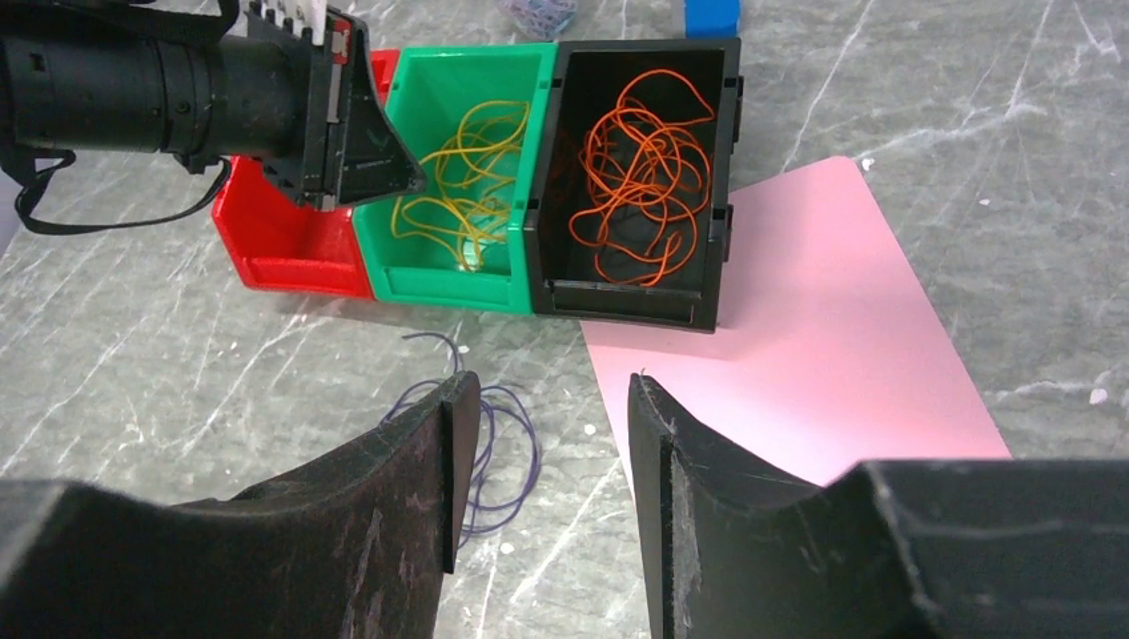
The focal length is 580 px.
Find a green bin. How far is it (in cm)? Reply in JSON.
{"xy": [471, 85], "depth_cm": 43.3}
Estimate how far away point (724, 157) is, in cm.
33.8
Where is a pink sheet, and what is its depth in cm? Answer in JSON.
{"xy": [824, 380], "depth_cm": 36.6}
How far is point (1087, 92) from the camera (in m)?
0.38
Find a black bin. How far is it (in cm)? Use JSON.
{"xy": [582, 293], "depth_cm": 37.2}
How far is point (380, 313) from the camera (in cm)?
45.3
